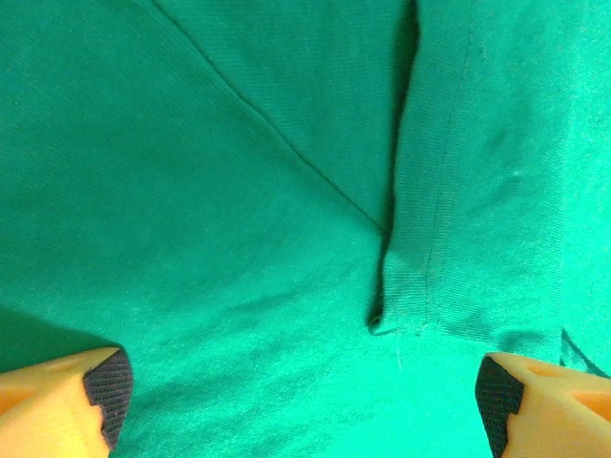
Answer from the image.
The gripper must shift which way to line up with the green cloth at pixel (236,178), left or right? Left.
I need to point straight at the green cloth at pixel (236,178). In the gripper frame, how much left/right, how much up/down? Left by 0.016 m, then up by 0.044 m.
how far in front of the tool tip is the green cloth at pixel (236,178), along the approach 0.017 m.
